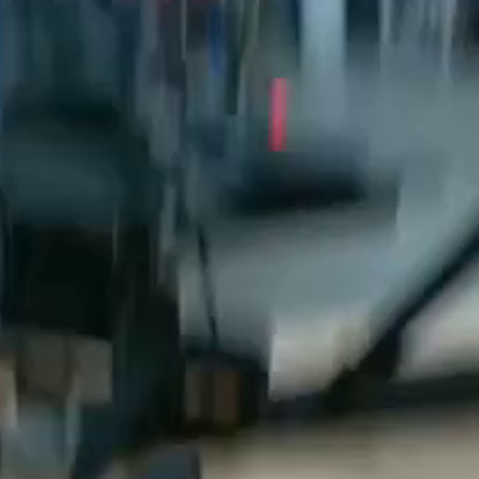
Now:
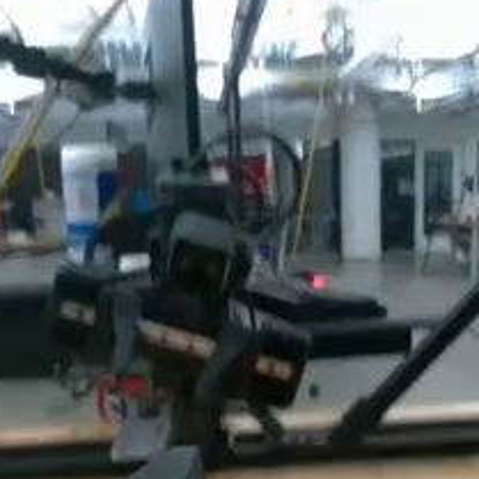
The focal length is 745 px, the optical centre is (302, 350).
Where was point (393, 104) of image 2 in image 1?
out of view
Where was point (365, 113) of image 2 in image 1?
out of view
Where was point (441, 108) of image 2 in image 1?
out of view
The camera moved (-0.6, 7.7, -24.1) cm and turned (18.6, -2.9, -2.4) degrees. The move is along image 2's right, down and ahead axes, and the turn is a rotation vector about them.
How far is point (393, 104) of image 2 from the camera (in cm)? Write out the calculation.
In image 1: out of view, so can't triangulate
Estimated depth ≈ 451.3 cm
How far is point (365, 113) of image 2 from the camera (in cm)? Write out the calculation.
In image 1: out of view, so can't triangulate
Estimated depth ≈ 451.9 cm
